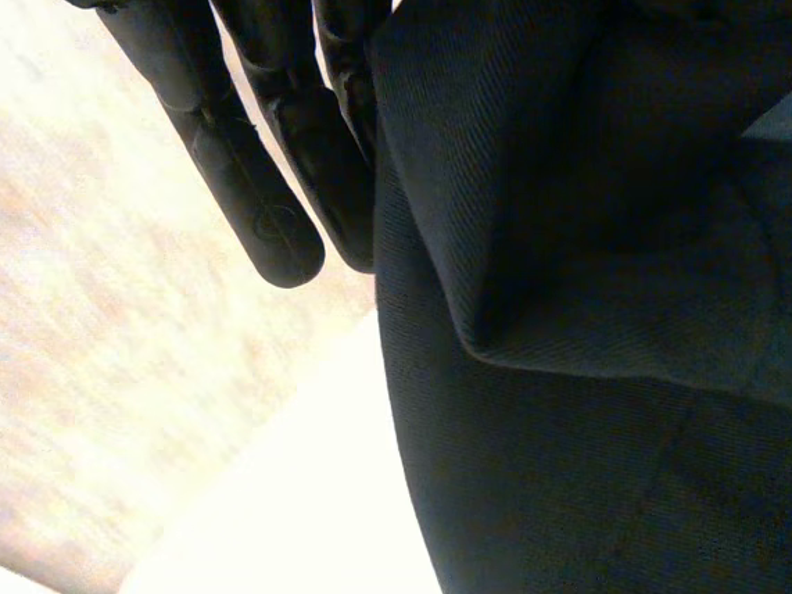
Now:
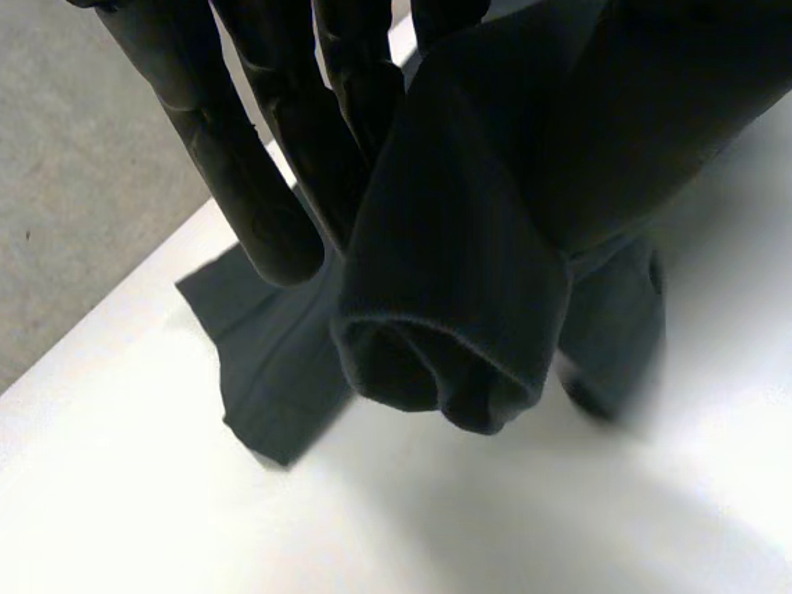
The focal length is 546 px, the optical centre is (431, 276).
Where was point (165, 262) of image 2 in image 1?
[351, 370]
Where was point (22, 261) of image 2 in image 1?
[245, 369]
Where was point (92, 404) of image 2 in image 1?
[307, 501]
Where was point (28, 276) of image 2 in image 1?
[248, 381]
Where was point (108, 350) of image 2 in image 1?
[313, 451]
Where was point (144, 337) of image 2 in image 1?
[344, 445]
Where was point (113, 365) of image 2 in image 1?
[319, 467]
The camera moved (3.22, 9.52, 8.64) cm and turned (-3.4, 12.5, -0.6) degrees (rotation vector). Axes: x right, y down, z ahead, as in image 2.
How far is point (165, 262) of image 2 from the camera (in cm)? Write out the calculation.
In image 1: (351, 370)
Lens distortion: small
Corrected for the turn = (351, 370) rotated by (3.4, -12.5, 0.6) degrees = (224, 340)
Disparity in y = 340 − 262 = 78 px
Pixels from centre = 340 − 276 = 64 px
Depth = (focal length × move down − pixels from centre × move ahead) / disparity = (546 × 9.52 − 64 × 8.64) / 78 = (5197.92 − 552.96) / 78 = 4644.96 / 78 = 59.6 cm
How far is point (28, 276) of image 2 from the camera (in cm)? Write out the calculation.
In image 1: (248, 381)
Lens distortion: small
Corrected for the turn = (248, 381) rotated by (3.4, -12.5, 0.6) degrees = (104, 354)
Disparity in y = 354 − 276 = 78 px
Pixels from centre = 354 − 276 = 78 px
Depth = (focal length × move down − pixels from centre × move ahead) / disparity = (546 × 9.52 − 78 × 8.64) / 78 = (5197.92 − 673.92) / 78 = 4524 / 78 = 58.0 cm
